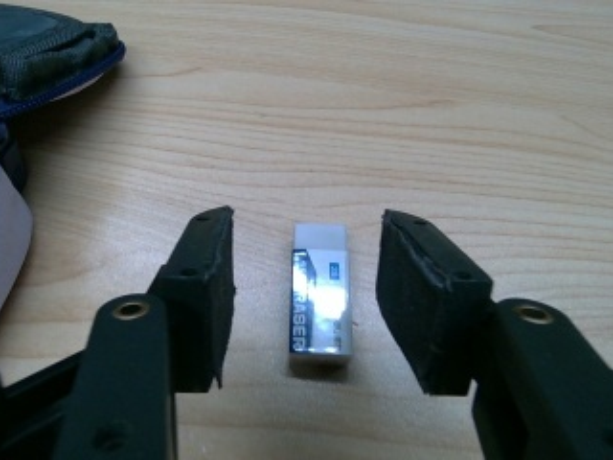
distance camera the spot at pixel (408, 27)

0.210 m

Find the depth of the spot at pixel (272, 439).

0.113 m

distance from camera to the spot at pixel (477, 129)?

0.177 m

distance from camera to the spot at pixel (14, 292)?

0.129 m

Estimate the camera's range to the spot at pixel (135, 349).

0.060 m

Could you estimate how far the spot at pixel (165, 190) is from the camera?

0.153 m

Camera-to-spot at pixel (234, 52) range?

0.195 m

